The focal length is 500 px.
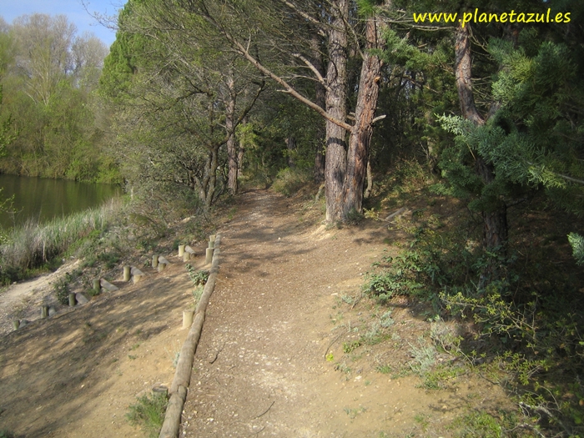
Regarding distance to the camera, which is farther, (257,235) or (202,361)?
(257,235)

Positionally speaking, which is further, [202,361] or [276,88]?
[276,88]

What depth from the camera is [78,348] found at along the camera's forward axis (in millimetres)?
7570

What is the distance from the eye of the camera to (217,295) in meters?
7.42

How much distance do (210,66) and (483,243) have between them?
9883 millimetres

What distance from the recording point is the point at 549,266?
478 centimetres

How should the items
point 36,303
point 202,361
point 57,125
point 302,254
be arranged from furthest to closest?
point 57,125 → point 36,303 → point 302,254 → point 202,361

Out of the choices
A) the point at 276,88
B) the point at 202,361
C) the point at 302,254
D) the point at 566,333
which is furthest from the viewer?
the point at 276,88

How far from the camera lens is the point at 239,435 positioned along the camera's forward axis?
4.20 metres

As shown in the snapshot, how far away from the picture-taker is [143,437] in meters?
4.43

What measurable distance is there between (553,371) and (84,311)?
806 centimetres

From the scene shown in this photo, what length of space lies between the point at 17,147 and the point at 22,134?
1.18m

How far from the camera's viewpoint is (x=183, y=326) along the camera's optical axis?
6531mm

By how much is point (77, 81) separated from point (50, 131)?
1015 cm

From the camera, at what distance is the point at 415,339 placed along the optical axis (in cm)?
492

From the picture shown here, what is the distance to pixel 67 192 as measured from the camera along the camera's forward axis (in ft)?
116

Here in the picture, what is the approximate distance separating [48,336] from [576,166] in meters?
8.33

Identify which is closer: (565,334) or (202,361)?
(565,334)

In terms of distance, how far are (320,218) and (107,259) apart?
5.81 m

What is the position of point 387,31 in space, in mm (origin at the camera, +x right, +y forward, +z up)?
(1080, 5680, 2122)

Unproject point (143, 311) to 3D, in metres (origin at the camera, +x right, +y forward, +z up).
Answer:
(-2.37, 8.00, -1.47)

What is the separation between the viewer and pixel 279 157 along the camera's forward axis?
30.7 metres

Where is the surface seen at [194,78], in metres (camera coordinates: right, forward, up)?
(-2.72, 14.08, 3.93)
